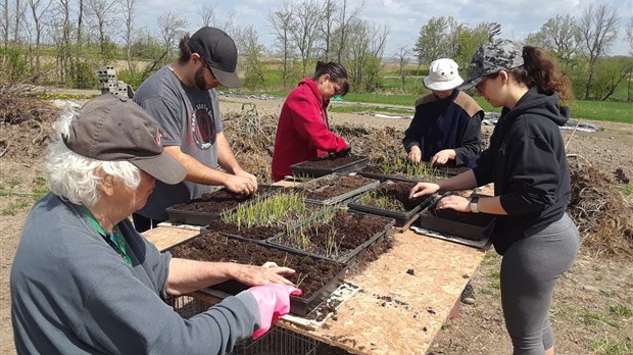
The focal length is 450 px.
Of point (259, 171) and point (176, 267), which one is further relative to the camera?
point (259, 171)

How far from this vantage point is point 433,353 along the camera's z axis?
131 inches

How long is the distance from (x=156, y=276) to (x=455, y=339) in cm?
269

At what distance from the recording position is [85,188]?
3.81ft

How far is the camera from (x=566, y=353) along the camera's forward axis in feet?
11.2

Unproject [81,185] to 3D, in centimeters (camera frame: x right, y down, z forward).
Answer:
(-60, 2, 115)

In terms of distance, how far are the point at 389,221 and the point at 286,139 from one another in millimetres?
1782

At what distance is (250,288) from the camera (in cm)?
169

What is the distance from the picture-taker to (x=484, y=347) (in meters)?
3.47

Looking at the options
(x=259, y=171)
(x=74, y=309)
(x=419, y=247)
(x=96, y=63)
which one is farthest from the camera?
(x=96, y=63)

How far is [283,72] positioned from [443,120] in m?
30.4

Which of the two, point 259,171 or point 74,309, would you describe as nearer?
point 74,309

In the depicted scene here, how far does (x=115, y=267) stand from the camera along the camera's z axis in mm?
1135

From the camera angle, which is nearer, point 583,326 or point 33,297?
point 33,297

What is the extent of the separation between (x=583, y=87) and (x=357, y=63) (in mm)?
17492

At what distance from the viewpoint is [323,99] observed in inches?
164

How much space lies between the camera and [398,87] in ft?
117

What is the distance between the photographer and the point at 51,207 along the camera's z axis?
3.84 feet

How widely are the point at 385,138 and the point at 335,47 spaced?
27657 millimetres

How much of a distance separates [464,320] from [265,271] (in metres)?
2.61

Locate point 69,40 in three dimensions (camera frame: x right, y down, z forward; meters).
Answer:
(-11.61, -6.47, 21.22)

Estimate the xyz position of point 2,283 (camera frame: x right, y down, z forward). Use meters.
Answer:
(-2.90, 0.98, 4.16)

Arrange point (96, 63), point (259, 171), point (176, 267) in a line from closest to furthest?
point (176, 267), point (259, 171), point (96, 63)
